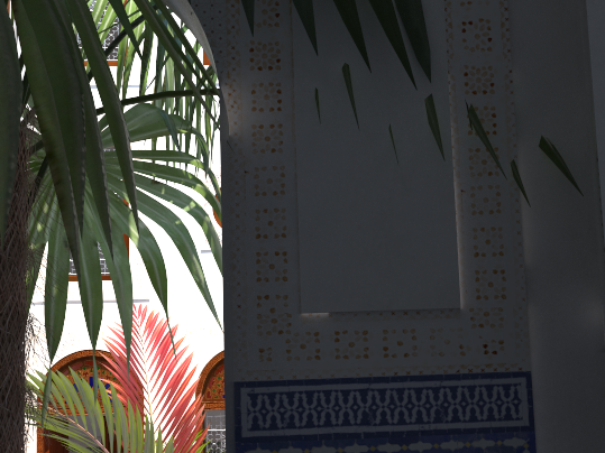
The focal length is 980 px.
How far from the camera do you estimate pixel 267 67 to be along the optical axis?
5.49 feet

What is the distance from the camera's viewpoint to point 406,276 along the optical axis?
1.57 meters

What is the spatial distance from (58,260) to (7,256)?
105cm

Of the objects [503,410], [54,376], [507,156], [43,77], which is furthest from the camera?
[54,376]

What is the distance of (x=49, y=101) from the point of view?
1.39 meters

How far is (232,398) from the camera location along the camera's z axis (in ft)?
4.97

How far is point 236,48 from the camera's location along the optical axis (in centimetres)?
168

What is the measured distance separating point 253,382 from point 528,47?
73 cm

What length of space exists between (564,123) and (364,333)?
495 mm

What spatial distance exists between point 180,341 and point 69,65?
14.4 feet

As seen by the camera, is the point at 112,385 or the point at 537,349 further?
the point at 112,385

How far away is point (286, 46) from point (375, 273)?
410 millimetres

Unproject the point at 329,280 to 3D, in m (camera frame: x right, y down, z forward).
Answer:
(0.04, 0.09, 1.57)

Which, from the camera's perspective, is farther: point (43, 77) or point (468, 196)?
point (468, 196)

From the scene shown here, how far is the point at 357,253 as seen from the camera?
1584 mm

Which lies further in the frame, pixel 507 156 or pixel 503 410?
pixel 507 156

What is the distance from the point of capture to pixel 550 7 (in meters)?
1.71

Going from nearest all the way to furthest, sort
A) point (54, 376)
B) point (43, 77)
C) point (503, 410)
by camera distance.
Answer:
1. point (43, 77)
2. point (503, 410)
3. point (54, 376)

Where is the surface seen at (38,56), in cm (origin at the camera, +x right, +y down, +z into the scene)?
(-35, -22, 139)

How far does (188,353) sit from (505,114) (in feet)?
15.6

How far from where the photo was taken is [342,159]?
1624mm

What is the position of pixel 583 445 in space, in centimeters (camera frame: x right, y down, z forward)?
(45, 35, 152)

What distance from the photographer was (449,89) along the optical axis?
1659 mm
